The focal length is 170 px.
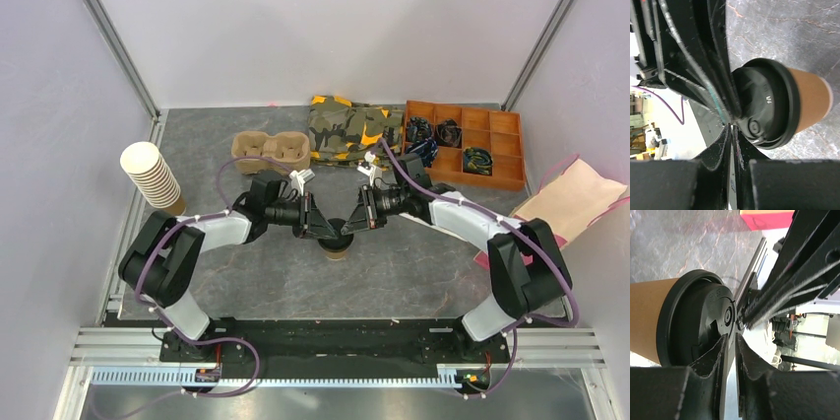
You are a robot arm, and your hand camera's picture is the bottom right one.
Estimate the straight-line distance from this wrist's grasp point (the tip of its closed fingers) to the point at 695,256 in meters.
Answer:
0.177

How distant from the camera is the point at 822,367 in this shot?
4.162 metres

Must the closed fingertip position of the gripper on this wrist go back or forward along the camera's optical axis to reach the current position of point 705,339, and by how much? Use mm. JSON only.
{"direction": "back", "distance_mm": 34}

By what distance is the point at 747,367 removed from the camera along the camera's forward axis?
7.8 cm

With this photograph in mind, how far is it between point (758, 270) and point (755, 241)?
104 mm

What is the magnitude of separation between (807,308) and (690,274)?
37.8cm

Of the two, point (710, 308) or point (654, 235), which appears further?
point (654, 235)

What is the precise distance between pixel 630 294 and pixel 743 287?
1.262 feet

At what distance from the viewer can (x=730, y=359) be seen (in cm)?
44.6

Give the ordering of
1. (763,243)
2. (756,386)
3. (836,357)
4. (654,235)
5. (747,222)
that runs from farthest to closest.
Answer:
(836,357) > (763,243) > (747,222) > (654,235) > (756,386)

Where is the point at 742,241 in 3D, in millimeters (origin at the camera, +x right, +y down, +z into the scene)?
(20, -194, 454)

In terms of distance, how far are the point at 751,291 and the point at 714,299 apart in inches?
15.99

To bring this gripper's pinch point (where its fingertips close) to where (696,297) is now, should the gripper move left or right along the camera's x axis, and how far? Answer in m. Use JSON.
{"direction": "left", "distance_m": 0.021}

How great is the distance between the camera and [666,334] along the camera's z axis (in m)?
0.104

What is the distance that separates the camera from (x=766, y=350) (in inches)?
37.32

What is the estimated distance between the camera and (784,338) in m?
4.180

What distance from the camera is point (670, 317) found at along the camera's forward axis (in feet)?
0.343

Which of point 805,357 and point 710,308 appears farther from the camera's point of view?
point 805,357

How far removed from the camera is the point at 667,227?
0.691 feet

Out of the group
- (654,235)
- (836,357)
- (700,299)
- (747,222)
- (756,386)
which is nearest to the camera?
(756,386)

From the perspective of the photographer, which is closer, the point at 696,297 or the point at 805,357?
the point at 696,297

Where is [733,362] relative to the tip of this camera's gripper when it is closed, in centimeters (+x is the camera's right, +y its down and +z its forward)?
(-0.1, 11.2, 32.5)

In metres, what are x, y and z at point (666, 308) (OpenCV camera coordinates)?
(-0.042, -0.004, 0.106)

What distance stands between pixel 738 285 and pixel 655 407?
439 mm

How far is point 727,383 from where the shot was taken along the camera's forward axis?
1.486ft

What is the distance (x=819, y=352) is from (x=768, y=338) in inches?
152.13

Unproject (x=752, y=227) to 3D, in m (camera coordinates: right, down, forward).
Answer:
(0.052, -0.247, 0.487)
